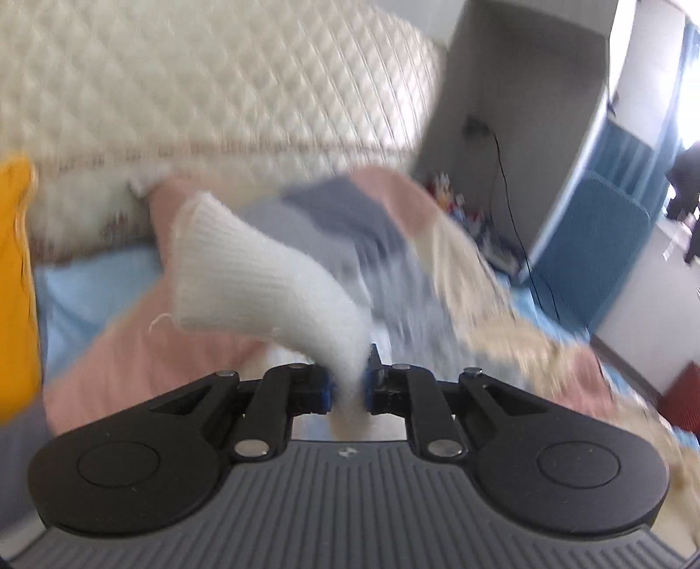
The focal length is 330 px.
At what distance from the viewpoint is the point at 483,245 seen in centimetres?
107.5

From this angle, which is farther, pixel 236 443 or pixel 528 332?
pixel 528 332

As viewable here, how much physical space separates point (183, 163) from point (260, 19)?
280 millimetres

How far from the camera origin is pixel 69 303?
32.4 centimetres

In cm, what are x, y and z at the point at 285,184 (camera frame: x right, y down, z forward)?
(-12.9, -18.3, 63.5)

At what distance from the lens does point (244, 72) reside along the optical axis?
1.488 feet

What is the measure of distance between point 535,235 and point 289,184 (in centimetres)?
98.2

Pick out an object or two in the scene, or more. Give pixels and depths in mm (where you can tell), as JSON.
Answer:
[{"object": "quilted cream headboard", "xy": [197, 79], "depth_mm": 406}, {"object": "yellow cloth", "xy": [18, 285]}, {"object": "patchwork bedspread", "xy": [131, 350], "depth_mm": 262}]

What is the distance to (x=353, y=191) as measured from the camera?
1.797 feet

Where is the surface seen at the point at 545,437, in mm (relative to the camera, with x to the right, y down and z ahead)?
(43, 36, 56)

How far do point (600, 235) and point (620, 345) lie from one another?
120.8cm

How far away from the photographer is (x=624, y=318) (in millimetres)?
1533

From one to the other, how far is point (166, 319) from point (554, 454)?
335 millimetres

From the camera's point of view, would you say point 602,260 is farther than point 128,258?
Yes

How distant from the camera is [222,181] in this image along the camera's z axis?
519 millimetres

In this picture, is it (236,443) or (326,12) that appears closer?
(236,443)

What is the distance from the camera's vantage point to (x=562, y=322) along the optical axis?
995 millimetres

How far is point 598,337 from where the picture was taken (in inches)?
66.08
